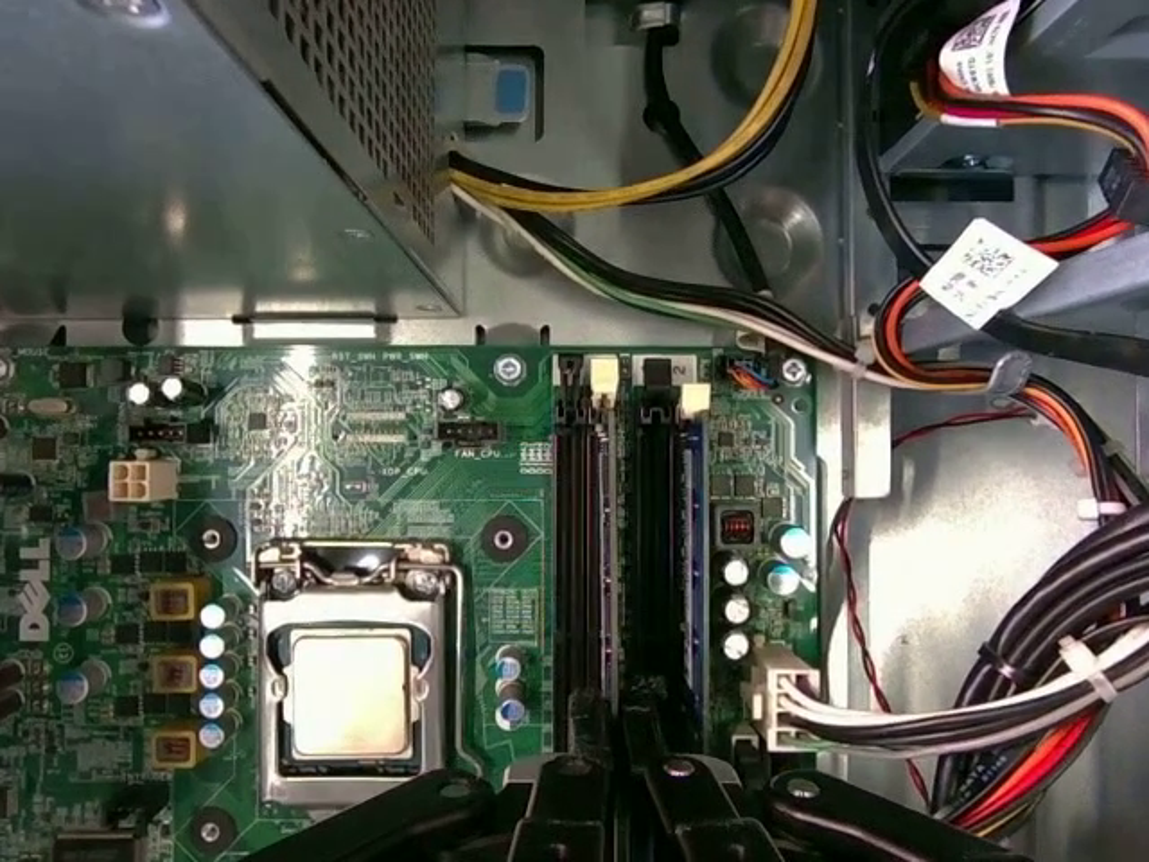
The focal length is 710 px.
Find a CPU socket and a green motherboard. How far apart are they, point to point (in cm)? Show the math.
CPU socket: pixel (361, 618), depth ≈ 17.8 cm
Green motherboard: pixel (198, 494), depth ≈ 18.3 cm
Gap in the image plane ≈ 5.4 cm
Depth gap = 18.3 - 17.8 = 0.5 cm
Total distance = sqrt(gap in the image plane^2 + depth gap^2) = sqrt(5.4^2 + 0.5^2) = 5.4 cm
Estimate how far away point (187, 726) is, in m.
0.177
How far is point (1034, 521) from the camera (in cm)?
19.9
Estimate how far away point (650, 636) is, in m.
0.174
